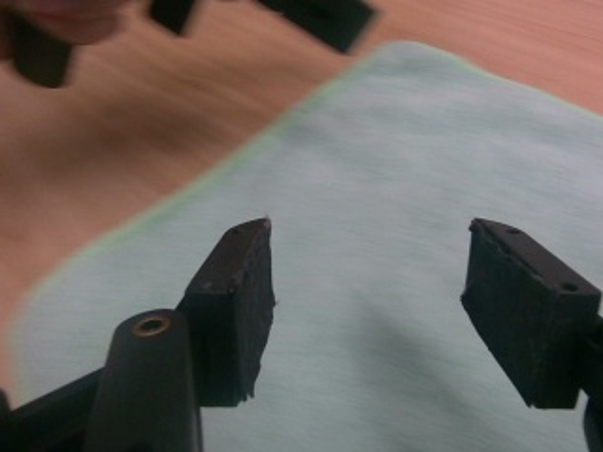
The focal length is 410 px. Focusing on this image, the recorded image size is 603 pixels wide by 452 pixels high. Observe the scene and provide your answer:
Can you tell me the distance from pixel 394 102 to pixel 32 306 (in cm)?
19.0

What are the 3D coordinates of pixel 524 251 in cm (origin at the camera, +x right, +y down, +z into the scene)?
(4.5, 0.5, 7.9)

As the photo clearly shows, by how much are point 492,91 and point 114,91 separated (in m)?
0.221

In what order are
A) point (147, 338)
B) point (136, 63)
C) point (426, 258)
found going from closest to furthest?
point (147, 338), point (426, 258), point (136, 63)

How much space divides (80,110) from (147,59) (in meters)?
0.057

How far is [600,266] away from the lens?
0.474 ft

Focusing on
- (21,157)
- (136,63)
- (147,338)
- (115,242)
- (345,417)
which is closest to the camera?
(147,338)

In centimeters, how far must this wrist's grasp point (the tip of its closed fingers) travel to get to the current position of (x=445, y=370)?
5.3

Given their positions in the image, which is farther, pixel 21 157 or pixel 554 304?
pixel 21 157

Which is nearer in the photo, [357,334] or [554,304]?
[554,304]

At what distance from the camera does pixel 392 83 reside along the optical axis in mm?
227

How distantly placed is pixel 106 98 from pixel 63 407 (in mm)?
230

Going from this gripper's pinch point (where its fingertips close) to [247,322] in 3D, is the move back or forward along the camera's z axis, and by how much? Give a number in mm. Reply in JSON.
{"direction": "back", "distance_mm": 32}

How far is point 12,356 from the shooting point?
15.6 centimetres

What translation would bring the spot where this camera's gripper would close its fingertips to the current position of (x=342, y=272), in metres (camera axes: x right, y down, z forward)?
(-0.002, 0.009, 0.047)

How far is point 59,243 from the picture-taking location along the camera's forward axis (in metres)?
0.187

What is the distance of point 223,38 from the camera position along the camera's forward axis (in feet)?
0.919

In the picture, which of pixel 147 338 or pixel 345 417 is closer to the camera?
pixel 147 338

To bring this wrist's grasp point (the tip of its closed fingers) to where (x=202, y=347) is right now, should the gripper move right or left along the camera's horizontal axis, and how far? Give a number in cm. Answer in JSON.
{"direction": "left", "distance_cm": 3.5}

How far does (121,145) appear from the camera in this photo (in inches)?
8.78

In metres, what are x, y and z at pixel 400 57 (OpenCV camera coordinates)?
(0.060, -0.102, 0.243)

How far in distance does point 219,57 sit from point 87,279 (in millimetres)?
163

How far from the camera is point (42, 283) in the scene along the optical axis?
17.5cm

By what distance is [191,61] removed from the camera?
0.267 m

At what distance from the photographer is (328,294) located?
153 mm

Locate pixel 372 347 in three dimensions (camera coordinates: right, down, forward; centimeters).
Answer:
(2.4, 4.2, 13.9)

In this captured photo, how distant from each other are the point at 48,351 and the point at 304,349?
94 millimetres
